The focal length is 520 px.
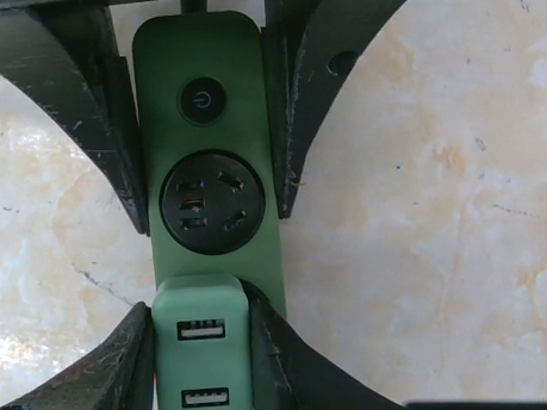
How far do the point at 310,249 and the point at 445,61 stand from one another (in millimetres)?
96

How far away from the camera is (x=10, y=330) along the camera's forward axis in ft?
0.639

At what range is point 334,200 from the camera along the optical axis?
0.216 meters

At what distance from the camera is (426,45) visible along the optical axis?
8.80 inches

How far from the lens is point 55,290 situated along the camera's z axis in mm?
198

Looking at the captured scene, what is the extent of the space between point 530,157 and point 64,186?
19.4 centimetres

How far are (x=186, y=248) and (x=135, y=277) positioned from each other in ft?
0.136

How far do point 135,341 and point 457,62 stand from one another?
18.2cm

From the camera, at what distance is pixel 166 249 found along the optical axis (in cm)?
17.5

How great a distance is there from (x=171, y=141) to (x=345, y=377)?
110mm

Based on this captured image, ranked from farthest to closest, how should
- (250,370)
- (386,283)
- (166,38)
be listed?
(386,283), (166,38), (250,370)

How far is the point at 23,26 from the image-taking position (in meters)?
0.092

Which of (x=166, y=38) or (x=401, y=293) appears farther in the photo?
(x=401, y=293)

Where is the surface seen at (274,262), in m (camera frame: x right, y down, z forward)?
(0.000, 0.020, 0.180)

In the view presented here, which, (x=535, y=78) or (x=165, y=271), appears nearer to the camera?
(x=165, y=271)

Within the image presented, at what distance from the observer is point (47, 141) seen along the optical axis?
199 mm

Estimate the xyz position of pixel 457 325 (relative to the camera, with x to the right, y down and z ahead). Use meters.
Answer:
(0.077, 0.051, 0.223)

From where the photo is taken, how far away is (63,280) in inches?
7.82

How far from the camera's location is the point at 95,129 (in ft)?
0.455

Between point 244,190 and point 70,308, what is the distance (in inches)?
3.47

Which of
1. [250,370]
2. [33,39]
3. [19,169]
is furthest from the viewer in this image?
[19,169]

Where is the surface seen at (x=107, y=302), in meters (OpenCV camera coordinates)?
(-0.067, 0.039, 0.201)
